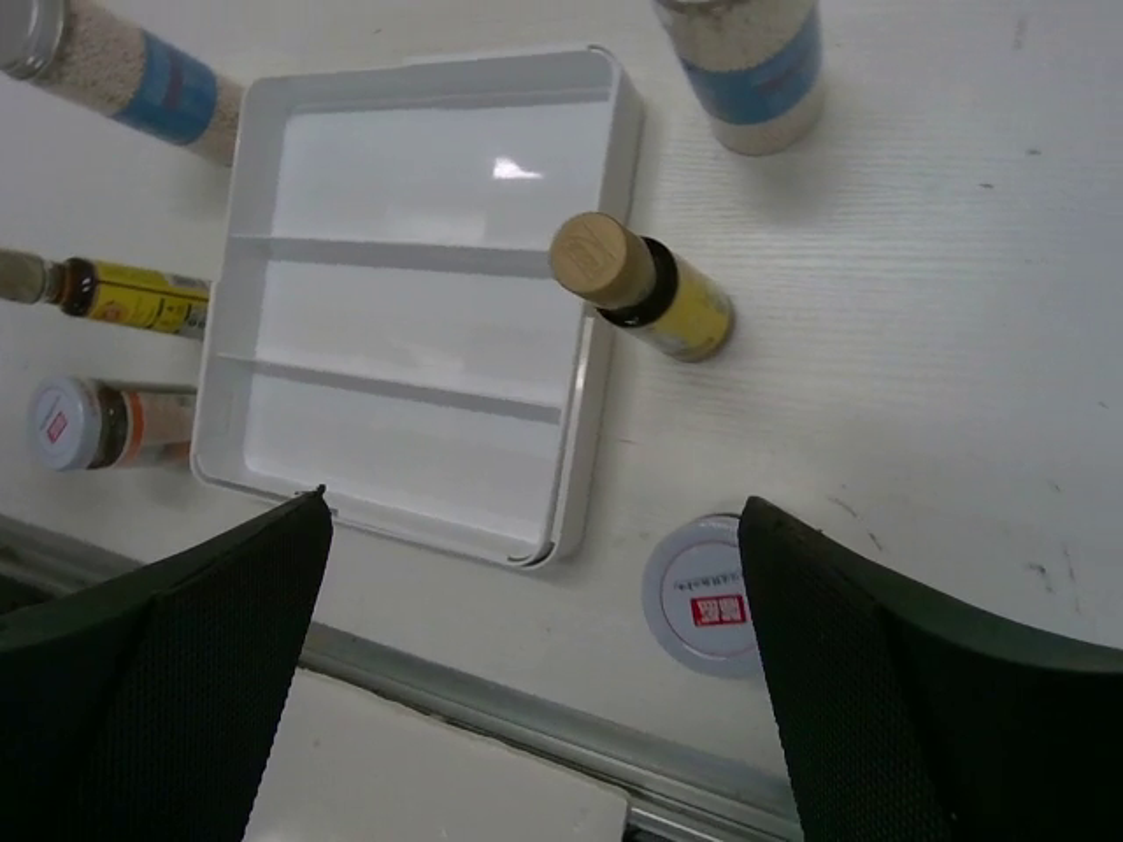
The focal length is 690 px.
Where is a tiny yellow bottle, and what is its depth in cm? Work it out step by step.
Location: (644, 290)
Opposite edges: (618, 327), (663, 246)
Size in the image = √((663 − 618)² + (327 − 246)²) = 93 px
Physical size ≈ 3.5 cm
Depth = focal length × physical size ÷ size in the image = 690 × 3.5 ÷ 93 = 26.0 cm
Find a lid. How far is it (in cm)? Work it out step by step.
Location: (64, 416)
Opposite edges: (64, 378), (64, 469)
Size in the image = 469 − 378 = 91 px
Physical size ≈ 5.8 cm
Depth = focal length × physical size ÷ size in the image = 690 × 5.8 ÷ 91 = 44.0 cm
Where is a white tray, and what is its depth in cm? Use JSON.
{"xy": [399, 358], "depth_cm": 43.5}
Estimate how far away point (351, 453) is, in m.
0.450
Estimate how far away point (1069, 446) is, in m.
0.297
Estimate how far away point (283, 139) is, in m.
0.477
